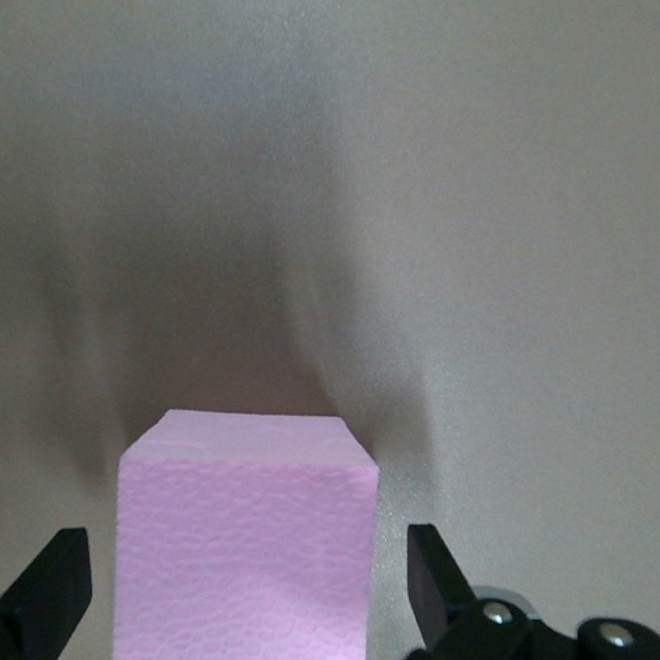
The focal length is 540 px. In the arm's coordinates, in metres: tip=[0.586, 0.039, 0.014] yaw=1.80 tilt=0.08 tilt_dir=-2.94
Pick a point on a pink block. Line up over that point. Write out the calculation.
Pink block: pixel (246, 510)
Going straight down, the gripper lands at: (249, 533)
Offset right in the image ≈ 0.002 m
Offset up in the image ≈ 0.021 m
Image right, in the arm's axes = (cos(yaw), sin(yaw)) = (cos(1.80), sin(1.80)) = (-0.227, 0.974)
Image up, in the arm's axes = (-sin(yaw), cos(yaw)) = (-0.974, -0.227)
Move = offset right · image right + offset up · image up = 0.002 · (-0.227, 0.974) + 0.021 · (-0.974, -0.227) = (-0.021, -0.003) m
New position = tip + move = (0.586, 0.039) + (-0.021, -0.003) = (0.565, 0.036) m
Distance to move = √((-0.021)² + (-0.003)²) = 0.021 m
Lined up to begin with (within 0.02 m)? 0.021 ≥ 0.02, so no
